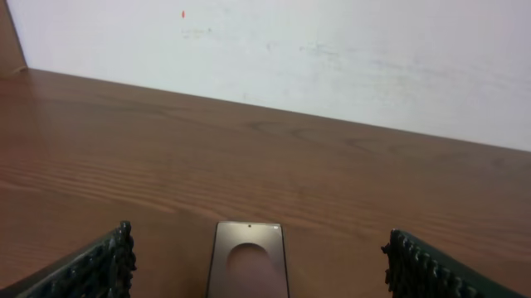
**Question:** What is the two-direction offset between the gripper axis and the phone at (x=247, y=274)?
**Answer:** left: 20 millimeters / down: 160 millimeters

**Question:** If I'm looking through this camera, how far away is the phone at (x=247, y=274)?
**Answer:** approximately 271 millimeters

